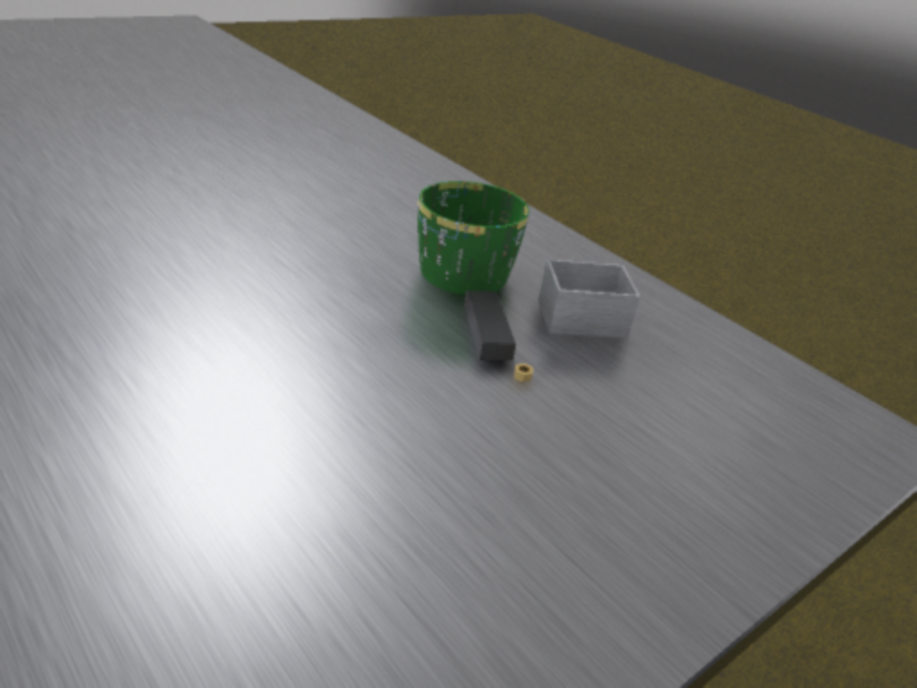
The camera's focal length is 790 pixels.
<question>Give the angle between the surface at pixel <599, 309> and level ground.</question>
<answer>90 deg</answer>
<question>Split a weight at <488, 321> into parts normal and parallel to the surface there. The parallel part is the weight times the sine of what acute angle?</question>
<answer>1 deg</answer>
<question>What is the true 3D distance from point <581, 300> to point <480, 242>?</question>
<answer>11.6 cm</answer>
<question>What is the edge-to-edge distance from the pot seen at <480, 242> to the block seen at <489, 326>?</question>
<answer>2.0 cm</answer>
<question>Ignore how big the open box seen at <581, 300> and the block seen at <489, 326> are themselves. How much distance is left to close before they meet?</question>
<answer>4.8 cm</answer>
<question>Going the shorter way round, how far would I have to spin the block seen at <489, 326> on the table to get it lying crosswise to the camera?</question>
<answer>82 deg</answer>
